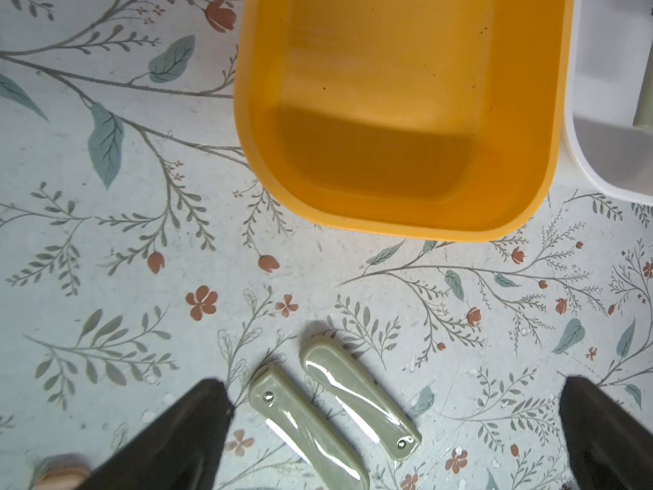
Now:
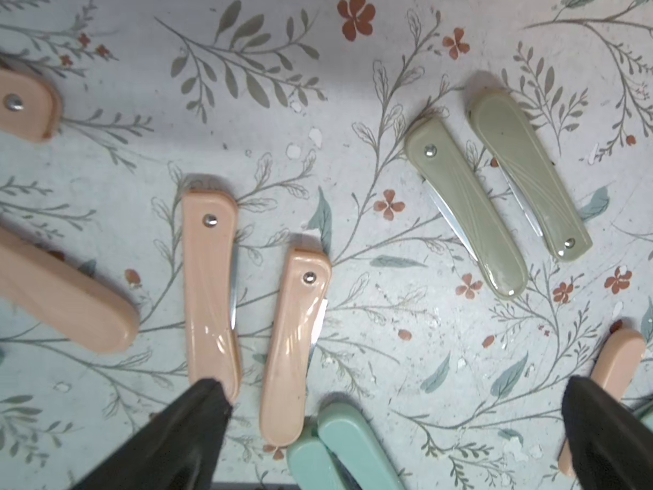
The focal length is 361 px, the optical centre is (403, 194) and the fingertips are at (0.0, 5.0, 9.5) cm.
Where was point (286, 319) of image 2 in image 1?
out of view
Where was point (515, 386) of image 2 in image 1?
out of view
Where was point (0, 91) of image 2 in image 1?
out of view
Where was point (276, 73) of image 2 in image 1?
[132, 356]
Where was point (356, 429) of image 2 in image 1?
out of view
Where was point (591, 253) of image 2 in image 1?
[427, 443]
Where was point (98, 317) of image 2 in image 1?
out of view
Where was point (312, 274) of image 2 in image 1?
out of view
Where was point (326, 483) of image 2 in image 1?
out of view
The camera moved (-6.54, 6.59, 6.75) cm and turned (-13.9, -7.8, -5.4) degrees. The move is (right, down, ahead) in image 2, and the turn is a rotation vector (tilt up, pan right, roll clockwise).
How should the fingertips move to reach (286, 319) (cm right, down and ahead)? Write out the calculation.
Same point in image 1: out of view, so can't triangulate
Depth by eye ≈ 17.1 cm
Right of the camera ≈ -5.6 cm
Down from the camera ≈ 5.6 cm
From the fingertips = (right, down, depth) - fingertips = (-5.6, 5.6, 17.1) - (0.0, 5.0, 9.5) = (-5.6, 0.6, 7.6) cm
Would closing now pinch that exact spot? no
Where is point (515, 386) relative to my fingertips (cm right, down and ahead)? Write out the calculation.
Same point in image 1: out of view, so can't triangulate
Depth by eye ≈ 21.6 cm
Right of the camera ≈ 6.7 cm
Down from the camera ≈ 10.8 cm
From the fingertips = (right, down, depth) - fingertips = (6.7, 10.8, 21.6) - (0.0, 5.0, 9.5) = (6.7, 5.8, 12.1) cm
Would closing now pinch that exact spot? no
